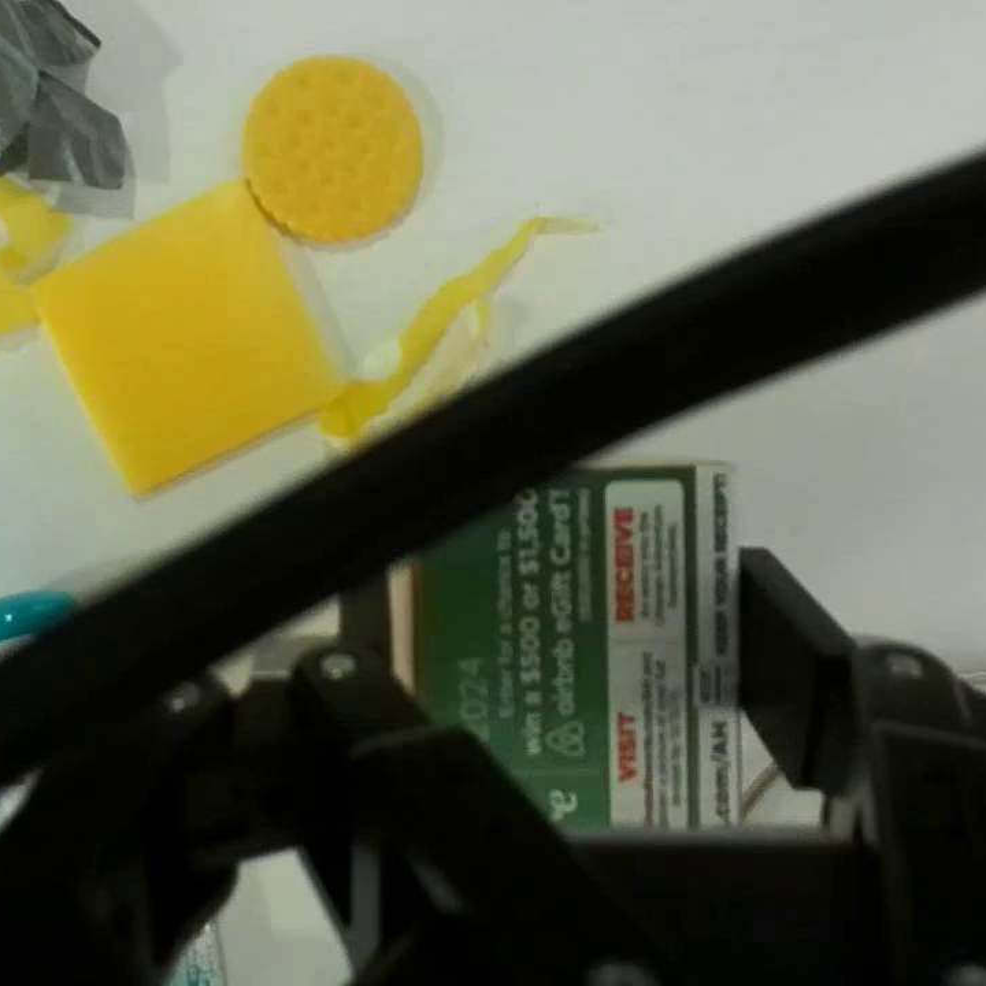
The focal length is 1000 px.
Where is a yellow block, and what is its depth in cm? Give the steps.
Location: (178, 323)
Edge pixels: (135, 228), (239, 447)
Apparent span = √((239 - 135)² + (447 - 228)²) = 242 px
Actual span ≈ 6.4 cm
Depth = focal length × actual span / apparent span = 1000 × 6.4 / 242 = 26.4 cm
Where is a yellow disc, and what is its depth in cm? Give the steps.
Location: (332, 132)
Edge pixels: (332, 56), (332, 241)
Apparent span = 241 - 56 = 185 px
Actual span ≈ 4.8 cm
Depth = focal length × actual span / apparent span = 1000 × 4.8 / 185 = 25.9 cm
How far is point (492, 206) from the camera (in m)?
0.269
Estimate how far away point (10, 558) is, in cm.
27.7
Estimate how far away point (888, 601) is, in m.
0.276
